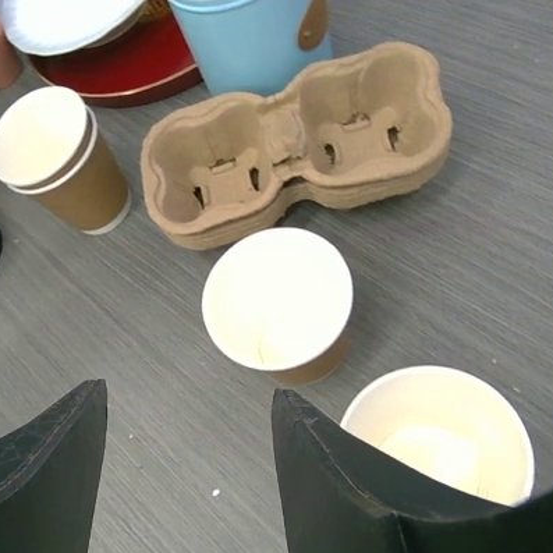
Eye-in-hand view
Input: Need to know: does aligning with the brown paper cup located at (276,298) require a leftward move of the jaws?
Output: No
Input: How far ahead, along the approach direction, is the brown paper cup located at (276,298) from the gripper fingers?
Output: Measured along the approach axis, the fingertips are short of the brown paper cup located at (276,298) by 138 mm.
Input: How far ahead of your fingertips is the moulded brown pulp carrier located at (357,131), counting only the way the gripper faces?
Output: The gripper's remaining advance to be level with the moulded brown pulp carrier located at (357,131) is 292 mm.
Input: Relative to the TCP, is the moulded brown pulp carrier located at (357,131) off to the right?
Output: Yes
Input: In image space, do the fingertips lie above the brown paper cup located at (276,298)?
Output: No.
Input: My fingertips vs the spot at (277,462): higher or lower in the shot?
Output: In the shot, the fingertips appear higher than the spot at (277,462).
